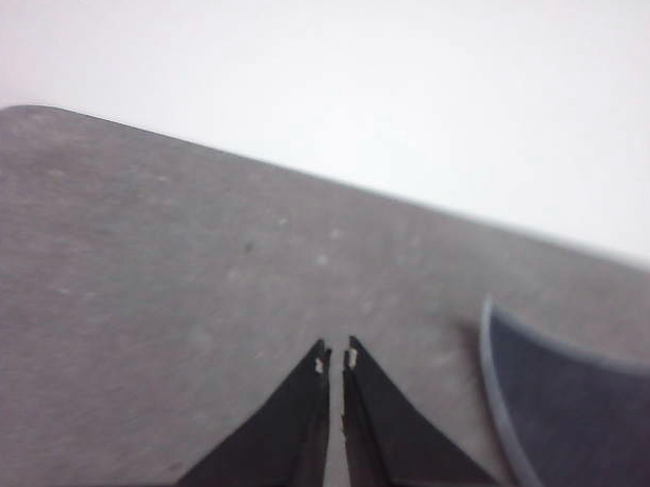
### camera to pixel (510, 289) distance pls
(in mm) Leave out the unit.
567

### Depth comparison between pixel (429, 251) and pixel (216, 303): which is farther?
pixel (429, 251)

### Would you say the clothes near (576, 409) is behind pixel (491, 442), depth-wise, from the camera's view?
Yes

